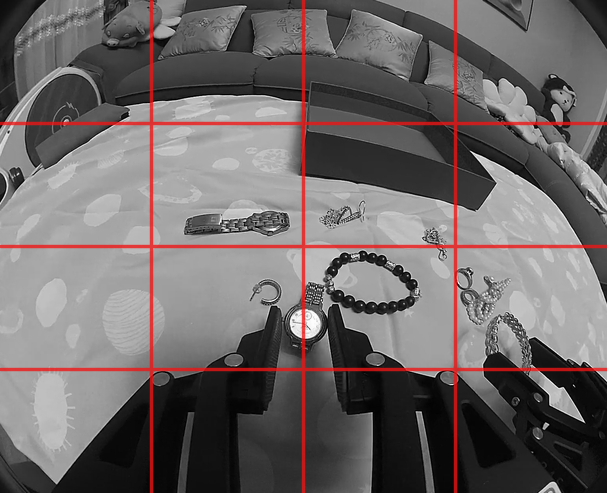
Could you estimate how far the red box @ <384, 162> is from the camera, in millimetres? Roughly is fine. ~235 mm
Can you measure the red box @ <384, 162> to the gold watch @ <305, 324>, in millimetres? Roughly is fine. ~191 mm
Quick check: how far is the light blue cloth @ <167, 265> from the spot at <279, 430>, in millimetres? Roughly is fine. ~133 mm
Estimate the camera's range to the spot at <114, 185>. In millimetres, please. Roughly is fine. ~205 mm
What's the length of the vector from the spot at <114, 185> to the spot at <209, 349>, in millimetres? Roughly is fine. ~215 mm
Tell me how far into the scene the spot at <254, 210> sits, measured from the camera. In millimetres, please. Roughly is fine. ~204 mm
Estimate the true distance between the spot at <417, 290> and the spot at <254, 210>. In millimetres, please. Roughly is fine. ~147 mm
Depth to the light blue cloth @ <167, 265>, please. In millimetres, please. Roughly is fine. ~158 mm
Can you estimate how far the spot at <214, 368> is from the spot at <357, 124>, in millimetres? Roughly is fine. ~401 mm
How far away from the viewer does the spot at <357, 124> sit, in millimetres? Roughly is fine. ~364 mm
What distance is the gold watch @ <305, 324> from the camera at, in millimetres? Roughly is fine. ~119 mm
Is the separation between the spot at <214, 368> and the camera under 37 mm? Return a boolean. false
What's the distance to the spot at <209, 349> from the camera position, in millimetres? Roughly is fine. ~127 mm
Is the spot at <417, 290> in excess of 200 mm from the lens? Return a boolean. false
